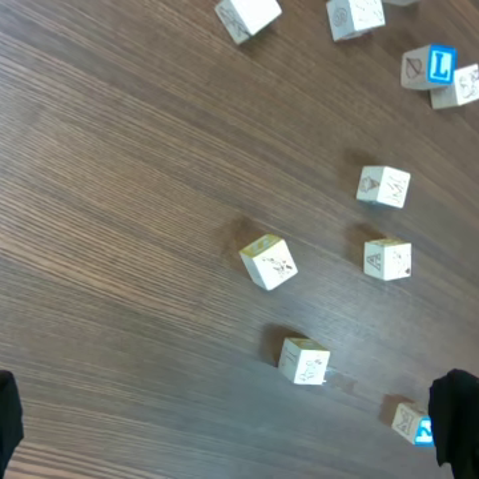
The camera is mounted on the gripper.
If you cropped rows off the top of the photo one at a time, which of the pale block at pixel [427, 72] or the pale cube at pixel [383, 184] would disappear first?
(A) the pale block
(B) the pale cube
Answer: (A)
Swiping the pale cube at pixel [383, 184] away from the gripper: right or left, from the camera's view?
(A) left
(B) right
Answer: (B)
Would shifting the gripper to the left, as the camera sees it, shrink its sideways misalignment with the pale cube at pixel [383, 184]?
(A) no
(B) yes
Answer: (A)
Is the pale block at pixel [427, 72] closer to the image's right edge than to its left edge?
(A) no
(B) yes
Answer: (B)
